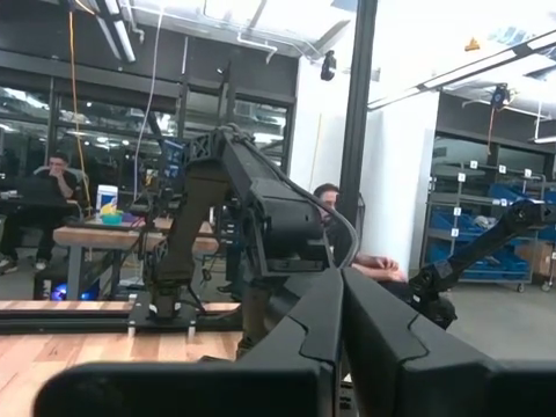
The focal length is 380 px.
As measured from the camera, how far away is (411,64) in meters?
3.76

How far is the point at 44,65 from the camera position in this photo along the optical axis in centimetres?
400.0

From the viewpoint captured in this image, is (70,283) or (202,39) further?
(202,39)

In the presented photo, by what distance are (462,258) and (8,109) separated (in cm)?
453.4

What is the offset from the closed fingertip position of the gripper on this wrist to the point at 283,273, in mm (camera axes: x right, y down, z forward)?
(-14, 38, 224)

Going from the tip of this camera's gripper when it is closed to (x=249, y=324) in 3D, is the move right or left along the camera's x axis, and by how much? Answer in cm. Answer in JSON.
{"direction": "left", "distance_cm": 4.6}

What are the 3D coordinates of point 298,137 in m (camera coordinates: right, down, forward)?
(0.256, -0.865, 4.570)

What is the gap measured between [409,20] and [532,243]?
3309 mm

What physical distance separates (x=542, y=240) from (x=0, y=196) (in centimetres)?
621.9

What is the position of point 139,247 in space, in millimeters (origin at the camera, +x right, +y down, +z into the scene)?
(-690, 196, 1945)

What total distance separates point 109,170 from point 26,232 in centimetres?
95.3

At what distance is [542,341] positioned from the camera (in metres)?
2.96

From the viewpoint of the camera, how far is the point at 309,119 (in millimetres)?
4574

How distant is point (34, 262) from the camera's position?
381.3 cm

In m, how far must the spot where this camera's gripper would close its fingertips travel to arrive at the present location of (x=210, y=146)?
0.43

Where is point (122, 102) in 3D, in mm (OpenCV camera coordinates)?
(-1669, -1144, 4195)

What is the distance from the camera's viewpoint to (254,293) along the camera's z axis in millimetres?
353

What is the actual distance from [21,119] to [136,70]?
1232 millimetres

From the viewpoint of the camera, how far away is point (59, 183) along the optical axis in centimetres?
371.2

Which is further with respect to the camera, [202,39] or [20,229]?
[202,39]

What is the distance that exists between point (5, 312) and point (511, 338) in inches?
136.22

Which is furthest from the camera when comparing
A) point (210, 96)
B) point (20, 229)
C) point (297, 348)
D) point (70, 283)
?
point (210, 96)

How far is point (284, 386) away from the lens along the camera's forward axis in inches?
1.37

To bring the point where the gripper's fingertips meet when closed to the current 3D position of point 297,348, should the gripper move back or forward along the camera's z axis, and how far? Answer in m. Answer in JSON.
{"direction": "back", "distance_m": 0.047}

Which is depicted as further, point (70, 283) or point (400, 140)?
point (400, 140)

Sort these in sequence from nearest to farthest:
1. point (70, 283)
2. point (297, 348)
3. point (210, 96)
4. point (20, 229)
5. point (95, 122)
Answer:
point (297, 348) → point (70, 283) → point (20, 229) → point (95, 122) → point (210, 96)

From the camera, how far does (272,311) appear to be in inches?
12.75
